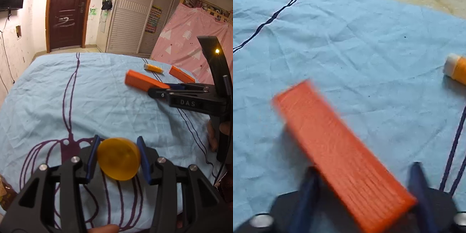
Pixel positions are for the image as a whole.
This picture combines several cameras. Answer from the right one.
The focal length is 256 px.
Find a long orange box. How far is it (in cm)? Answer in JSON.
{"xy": [336, 150], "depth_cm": 11.0}
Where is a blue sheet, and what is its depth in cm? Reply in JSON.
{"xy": [361, 59], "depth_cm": 18.4}
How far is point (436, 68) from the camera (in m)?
0.174
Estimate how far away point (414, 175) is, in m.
0.115
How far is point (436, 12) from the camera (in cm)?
21.8
